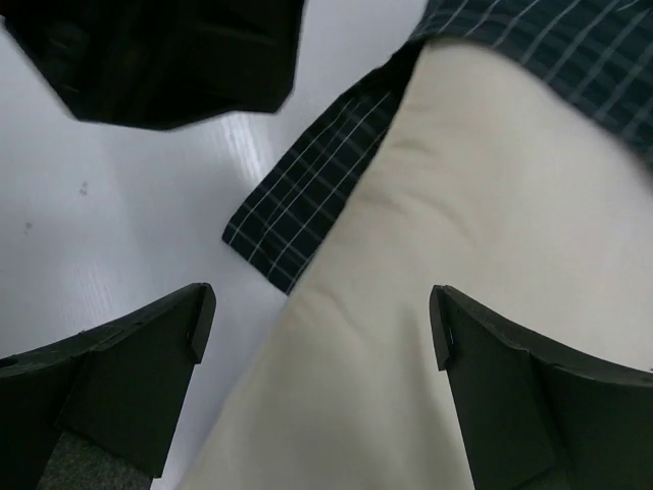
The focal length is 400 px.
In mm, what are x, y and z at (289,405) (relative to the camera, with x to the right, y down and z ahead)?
(-23, 83, 202)

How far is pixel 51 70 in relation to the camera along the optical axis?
0.08 m

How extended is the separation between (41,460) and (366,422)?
15.0 cm

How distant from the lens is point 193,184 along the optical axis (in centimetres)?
27.7

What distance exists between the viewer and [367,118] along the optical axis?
0.29 metres

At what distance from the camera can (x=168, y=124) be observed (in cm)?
9.3

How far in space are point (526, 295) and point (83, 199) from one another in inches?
11.01

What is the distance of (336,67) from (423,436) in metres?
0.26

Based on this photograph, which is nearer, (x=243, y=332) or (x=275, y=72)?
(x=275, y=72)

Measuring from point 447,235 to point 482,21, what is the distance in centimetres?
13.2

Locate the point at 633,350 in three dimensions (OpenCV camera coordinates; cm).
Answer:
(15.9, 5.8, 21.2)

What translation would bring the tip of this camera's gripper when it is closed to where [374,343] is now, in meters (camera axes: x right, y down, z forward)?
(0.025, 0.031, 0.050)

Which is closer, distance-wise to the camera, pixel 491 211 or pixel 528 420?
pixel 528 420

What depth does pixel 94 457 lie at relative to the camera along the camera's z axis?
0.08 metres

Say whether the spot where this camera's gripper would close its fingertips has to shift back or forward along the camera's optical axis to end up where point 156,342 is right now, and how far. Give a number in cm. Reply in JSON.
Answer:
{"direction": "back", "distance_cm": 4.0}

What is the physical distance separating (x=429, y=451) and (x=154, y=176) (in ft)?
0.78

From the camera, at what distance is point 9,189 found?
0.26m

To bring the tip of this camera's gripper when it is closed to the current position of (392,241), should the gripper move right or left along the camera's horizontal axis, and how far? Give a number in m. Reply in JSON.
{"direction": "right", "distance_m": 0.035}

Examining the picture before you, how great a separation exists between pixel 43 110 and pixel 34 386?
0.28 m

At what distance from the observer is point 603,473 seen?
2.37 inches

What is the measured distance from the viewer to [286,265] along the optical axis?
0.895 feet

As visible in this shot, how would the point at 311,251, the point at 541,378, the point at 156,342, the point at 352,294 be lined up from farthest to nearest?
the point at 311,251 → the point at 352,294 → the point at 156,342 → the point at 541,378

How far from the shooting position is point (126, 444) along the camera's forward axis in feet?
0.31

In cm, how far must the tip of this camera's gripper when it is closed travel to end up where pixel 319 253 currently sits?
7.0

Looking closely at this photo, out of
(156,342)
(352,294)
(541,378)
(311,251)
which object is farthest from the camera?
(311,251)

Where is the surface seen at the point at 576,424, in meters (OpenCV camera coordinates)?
(0.038, 0.029, 0.062)
